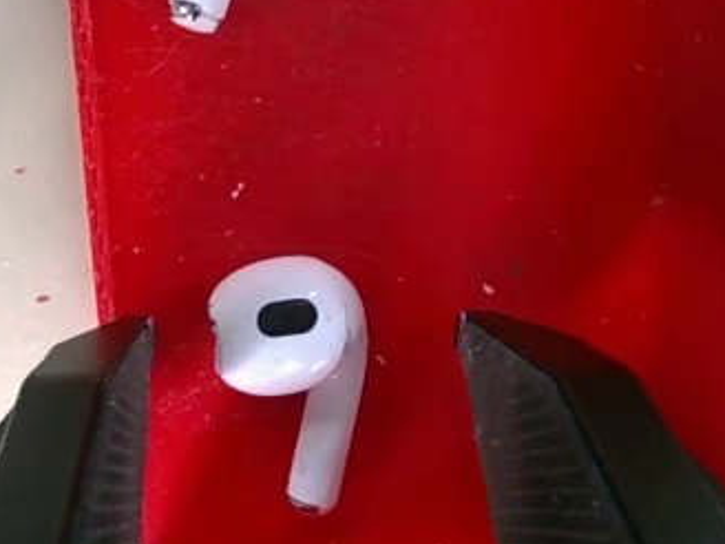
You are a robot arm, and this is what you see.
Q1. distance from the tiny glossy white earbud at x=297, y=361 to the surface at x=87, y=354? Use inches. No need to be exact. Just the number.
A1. 1

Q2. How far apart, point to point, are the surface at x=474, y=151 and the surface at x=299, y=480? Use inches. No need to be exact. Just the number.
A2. 2

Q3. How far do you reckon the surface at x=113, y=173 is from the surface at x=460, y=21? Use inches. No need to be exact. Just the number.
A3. 2

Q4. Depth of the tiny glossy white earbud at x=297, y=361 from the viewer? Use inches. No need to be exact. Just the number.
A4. 4

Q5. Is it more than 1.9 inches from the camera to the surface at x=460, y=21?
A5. Yes.

